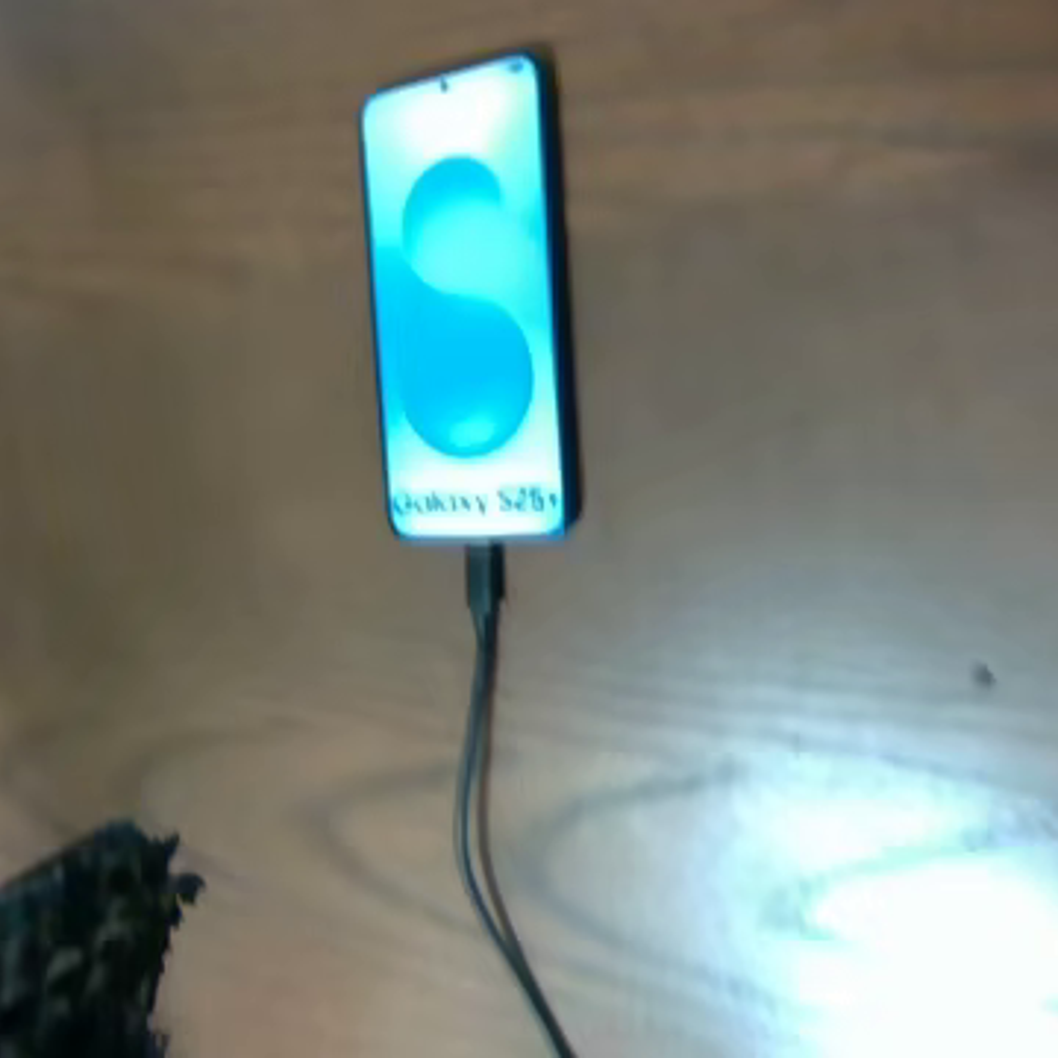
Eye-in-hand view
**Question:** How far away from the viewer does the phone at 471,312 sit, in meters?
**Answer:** 0.324 m.

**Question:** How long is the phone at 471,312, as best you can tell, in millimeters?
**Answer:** 158 mm.

